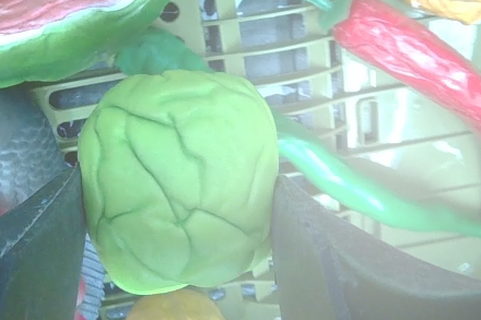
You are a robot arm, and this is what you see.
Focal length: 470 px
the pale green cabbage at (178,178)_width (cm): 5
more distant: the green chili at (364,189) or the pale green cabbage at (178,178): green chili
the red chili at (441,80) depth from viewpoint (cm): 20
